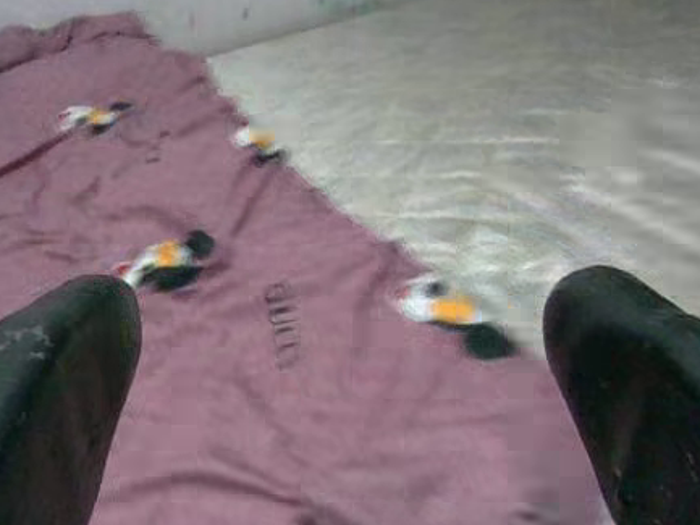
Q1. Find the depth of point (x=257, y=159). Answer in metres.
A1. 0.923 metres.

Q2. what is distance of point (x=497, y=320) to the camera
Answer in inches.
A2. 25.6 inches.

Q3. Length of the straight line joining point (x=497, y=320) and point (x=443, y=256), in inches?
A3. 4.7 inches.

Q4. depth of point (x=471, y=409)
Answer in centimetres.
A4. 52.7 centimetres.

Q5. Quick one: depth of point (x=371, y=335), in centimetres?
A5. 60.6 centimetres.

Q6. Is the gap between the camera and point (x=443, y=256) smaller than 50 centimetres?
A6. No.

